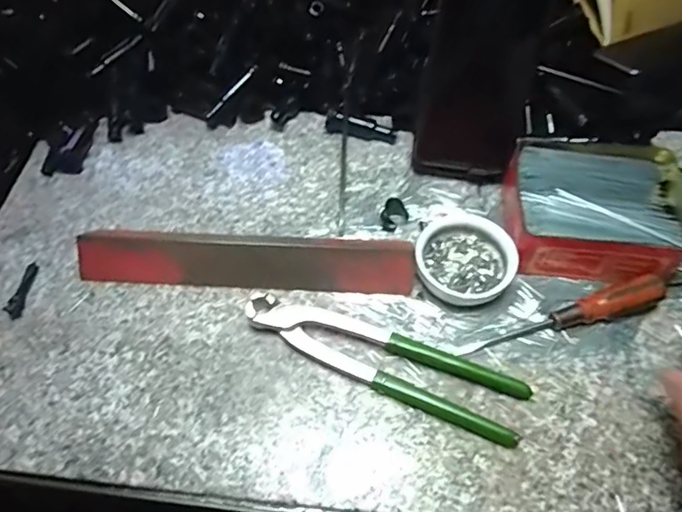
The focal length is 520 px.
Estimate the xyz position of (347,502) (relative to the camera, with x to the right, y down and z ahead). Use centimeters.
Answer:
(0.4, 15.3, 31.7)

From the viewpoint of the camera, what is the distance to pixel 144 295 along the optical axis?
0.402 metres

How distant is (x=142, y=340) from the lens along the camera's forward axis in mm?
381

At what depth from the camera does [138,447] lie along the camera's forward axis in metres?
0.336

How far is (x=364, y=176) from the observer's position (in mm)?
470

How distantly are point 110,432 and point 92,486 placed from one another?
0.034 metres

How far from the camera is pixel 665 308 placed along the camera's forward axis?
39.5 cm

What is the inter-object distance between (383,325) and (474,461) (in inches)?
4.36

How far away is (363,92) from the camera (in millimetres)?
489

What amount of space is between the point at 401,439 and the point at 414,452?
0.037ft

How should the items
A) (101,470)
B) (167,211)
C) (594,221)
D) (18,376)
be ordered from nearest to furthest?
(101,470), (18,376), (594,221), (167,211)

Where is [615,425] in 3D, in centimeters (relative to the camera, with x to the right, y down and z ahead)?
(18.0, 11.2, 34.4)

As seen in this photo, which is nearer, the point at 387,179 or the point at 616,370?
the point at 616,370

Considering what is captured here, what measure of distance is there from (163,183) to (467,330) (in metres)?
0.296

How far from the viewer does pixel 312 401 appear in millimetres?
353

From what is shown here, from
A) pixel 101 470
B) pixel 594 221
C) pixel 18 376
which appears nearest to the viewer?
pixel 101 470

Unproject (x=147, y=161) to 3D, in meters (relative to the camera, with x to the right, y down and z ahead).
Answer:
(-0.185, -0.090, 0.490)

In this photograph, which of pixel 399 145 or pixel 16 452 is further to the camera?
pixel 399 145

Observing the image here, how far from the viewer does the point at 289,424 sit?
13.57 inches

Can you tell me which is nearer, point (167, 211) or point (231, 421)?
point (231, 421)

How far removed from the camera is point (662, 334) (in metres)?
0.382

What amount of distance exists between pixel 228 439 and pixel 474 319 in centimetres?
19.6

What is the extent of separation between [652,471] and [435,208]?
24.2 cm
